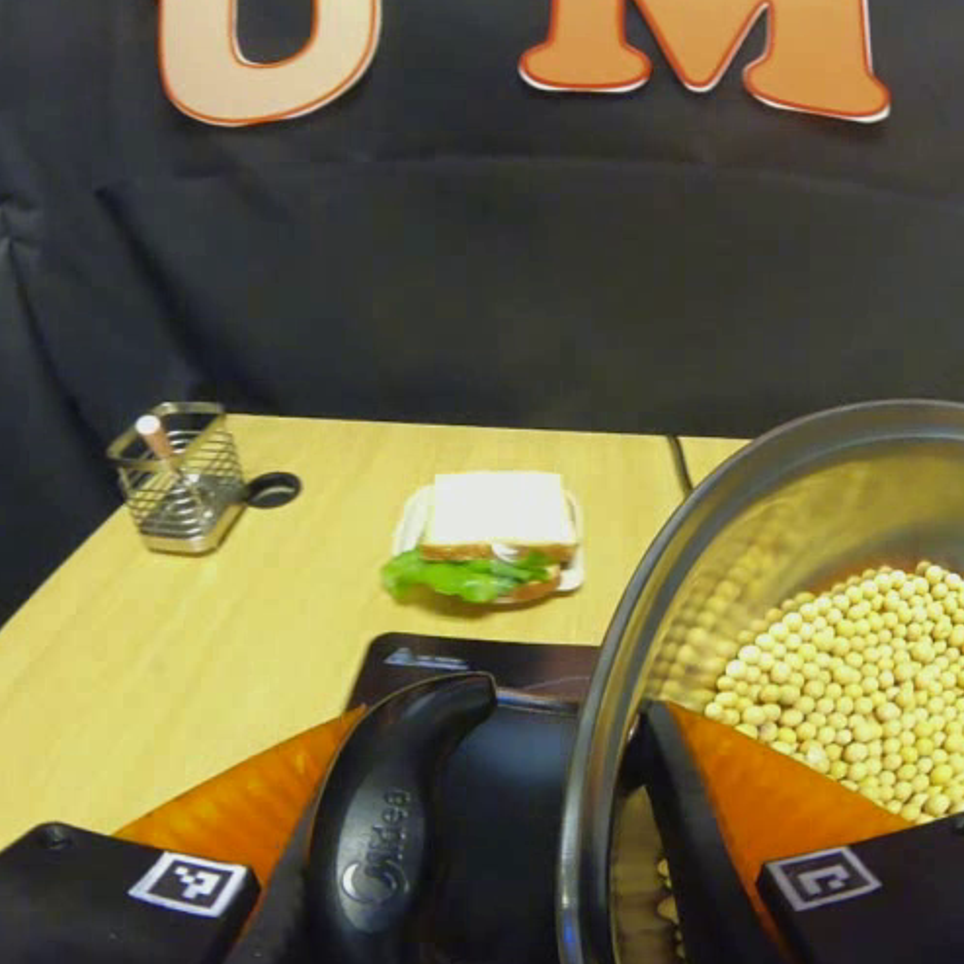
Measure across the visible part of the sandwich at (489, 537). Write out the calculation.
Real span ≈ 11.0 cm
Opposite edges: (418, 537), (578, 537)
Apparent span = 578 - 418 = 160 px
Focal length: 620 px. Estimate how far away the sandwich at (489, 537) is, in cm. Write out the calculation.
Depth = focal length * real span / apparent span = 620 * 11.0 / 160 = 42.6 cm
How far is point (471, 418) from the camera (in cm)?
73.3
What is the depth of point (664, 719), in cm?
12.3
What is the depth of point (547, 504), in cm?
46.0
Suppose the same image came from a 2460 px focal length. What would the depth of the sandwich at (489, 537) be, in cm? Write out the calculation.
Depth = focal length * real span / apparent span = 2460 * 11.0 / 160 = 169.1 cm
